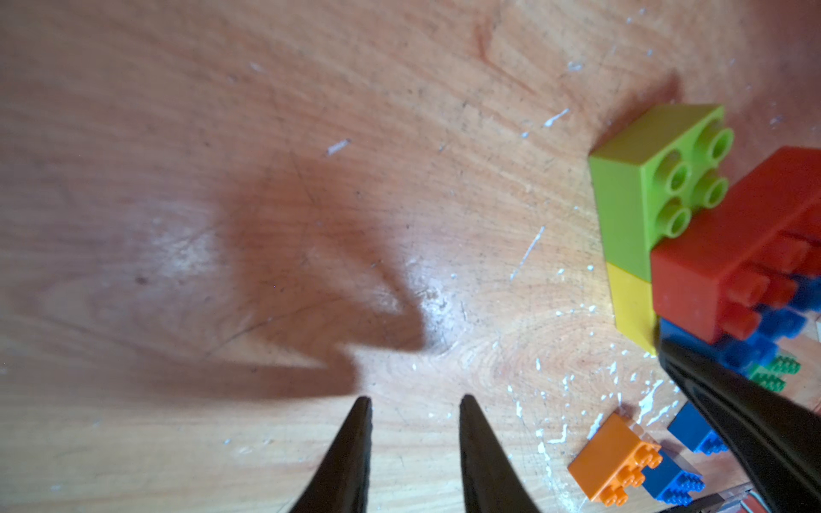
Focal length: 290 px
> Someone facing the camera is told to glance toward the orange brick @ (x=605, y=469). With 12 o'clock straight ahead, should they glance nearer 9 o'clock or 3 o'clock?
9 o'clock
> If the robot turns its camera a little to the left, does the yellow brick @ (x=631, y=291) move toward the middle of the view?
no
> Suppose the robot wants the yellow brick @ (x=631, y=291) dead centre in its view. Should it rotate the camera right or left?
right
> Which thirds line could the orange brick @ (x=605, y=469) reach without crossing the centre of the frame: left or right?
right
